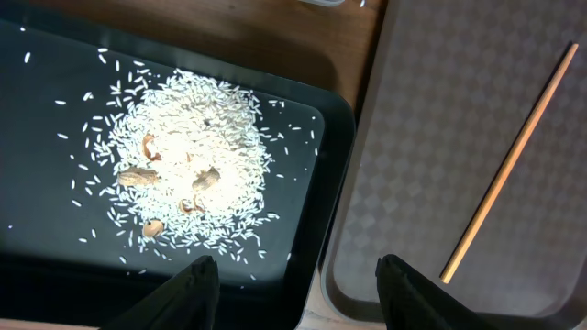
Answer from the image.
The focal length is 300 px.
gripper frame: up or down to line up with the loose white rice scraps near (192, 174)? Shift down.
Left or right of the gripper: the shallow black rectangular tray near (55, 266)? Left, judging by the image.
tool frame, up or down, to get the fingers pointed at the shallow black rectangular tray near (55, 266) Shift down.
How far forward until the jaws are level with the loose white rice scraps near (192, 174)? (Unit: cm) Roughly 12.0cm.
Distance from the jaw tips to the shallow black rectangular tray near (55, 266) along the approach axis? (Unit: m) The shallow black rectangular tray near (55, 266): 0.091m.
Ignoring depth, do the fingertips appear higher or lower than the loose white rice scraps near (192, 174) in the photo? The fingertips are lower in the photo.
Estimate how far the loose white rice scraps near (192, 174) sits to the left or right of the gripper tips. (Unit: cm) Looks like 7.5cm left.
